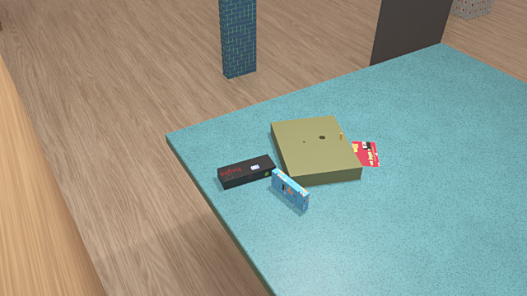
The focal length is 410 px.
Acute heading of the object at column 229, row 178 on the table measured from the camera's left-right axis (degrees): 24
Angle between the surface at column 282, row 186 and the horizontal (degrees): 89
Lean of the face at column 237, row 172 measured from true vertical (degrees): 89
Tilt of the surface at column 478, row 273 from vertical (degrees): 90
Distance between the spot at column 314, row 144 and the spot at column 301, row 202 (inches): 6.6
